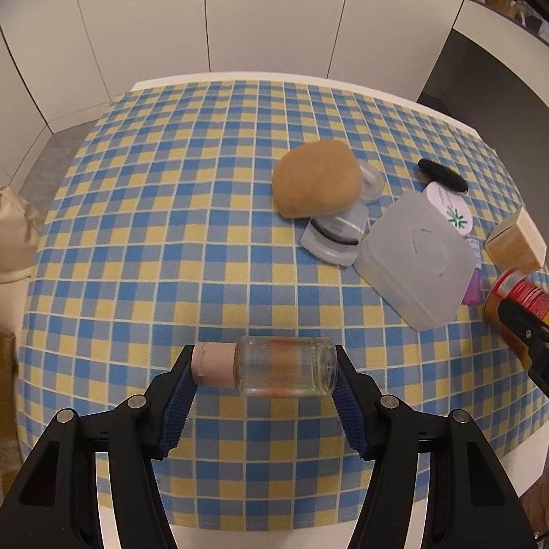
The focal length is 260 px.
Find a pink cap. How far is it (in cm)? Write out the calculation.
Pixel: (212, 365)
Edges: (212, 386), (214, 342)
Apparent size = sqrt((214 - 212)**2 + (386 - 342)**2) = 44 px
Physical size ~ 1.8 cm
Depth = focal length * physical size / apparent size = 260 * 1.8 / 44 = 10.6 cm
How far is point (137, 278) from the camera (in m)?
0.157
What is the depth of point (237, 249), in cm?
16.7
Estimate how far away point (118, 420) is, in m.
0.063
